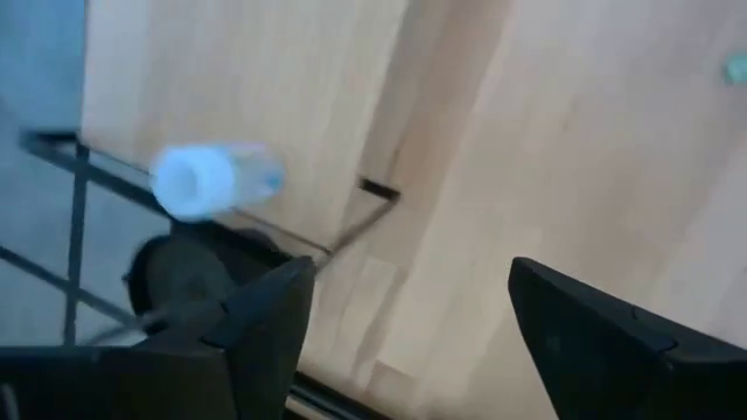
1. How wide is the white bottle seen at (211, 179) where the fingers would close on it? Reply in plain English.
Looks like 3.1 cm.
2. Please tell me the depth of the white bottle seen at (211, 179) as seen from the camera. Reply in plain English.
The camera is 16.7 cm from the white bottle seen at (211, 179).
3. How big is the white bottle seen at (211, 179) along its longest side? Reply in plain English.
6.9 cm or so.
